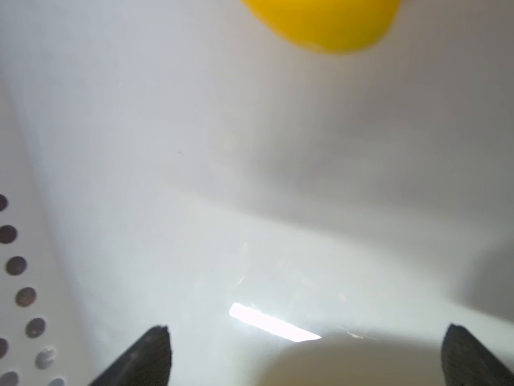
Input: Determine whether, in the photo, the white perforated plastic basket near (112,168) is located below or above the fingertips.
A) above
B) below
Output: A
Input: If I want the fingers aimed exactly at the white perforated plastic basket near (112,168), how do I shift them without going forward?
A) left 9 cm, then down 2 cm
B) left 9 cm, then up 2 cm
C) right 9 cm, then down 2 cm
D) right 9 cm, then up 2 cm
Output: B
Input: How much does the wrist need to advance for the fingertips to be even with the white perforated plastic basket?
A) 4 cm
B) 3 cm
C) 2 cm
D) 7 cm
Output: D
